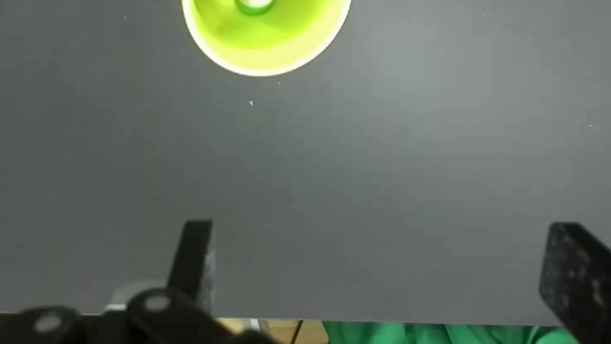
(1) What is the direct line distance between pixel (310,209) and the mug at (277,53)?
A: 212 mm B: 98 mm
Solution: A
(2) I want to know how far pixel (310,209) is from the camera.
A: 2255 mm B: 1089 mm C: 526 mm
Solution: C
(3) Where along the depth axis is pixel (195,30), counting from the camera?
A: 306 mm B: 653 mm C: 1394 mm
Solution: A
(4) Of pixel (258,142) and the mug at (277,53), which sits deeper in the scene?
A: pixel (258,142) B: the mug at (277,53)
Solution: A
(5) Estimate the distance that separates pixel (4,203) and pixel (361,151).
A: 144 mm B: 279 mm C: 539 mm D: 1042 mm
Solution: B
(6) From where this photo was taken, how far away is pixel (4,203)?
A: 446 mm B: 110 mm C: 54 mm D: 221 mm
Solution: A
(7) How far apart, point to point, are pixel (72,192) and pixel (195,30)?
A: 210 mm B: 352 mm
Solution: A
